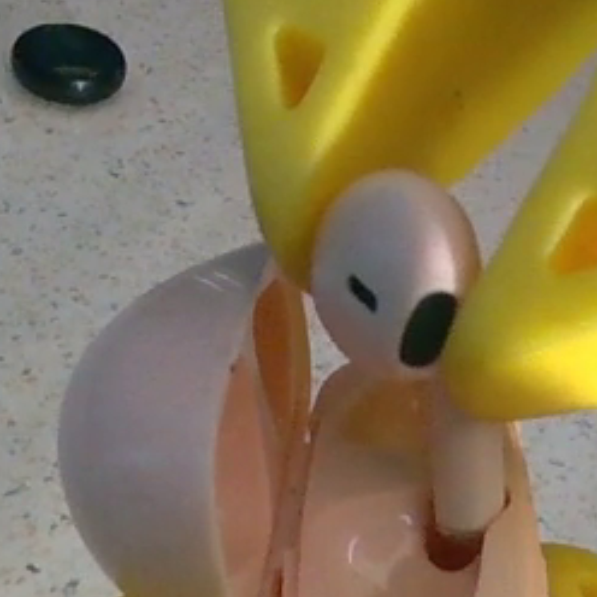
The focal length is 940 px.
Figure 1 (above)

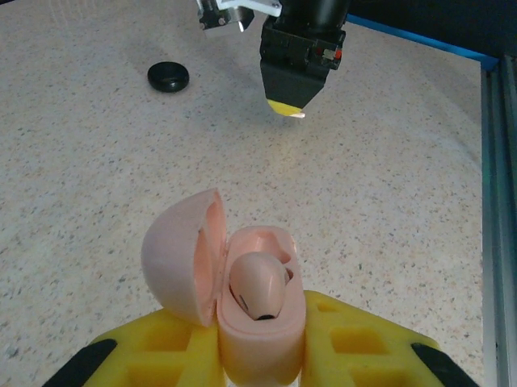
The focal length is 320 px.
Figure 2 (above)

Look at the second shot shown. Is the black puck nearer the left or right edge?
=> left
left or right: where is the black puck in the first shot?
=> left
